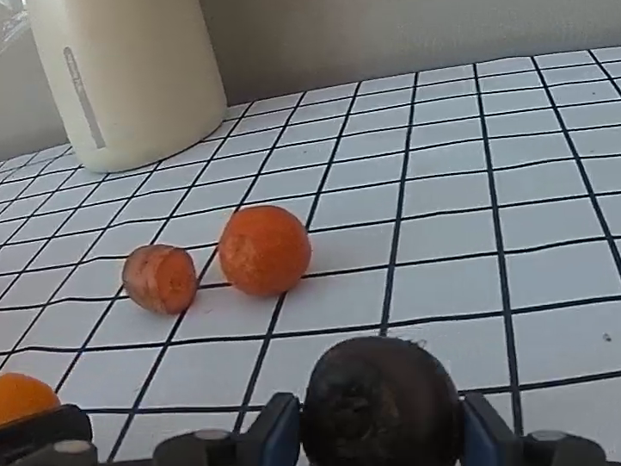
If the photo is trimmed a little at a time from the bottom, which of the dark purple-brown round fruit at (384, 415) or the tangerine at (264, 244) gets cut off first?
the dark purple-brown round fruit
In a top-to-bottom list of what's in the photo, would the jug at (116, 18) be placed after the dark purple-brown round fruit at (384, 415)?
no
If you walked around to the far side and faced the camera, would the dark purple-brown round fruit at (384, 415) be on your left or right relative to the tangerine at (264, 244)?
left
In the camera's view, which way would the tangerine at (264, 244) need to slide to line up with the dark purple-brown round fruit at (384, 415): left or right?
right
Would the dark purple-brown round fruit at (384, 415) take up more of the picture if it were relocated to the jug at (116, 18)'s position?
no
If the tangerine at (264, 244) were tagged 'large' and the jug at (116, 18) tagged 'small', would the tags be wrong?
yes
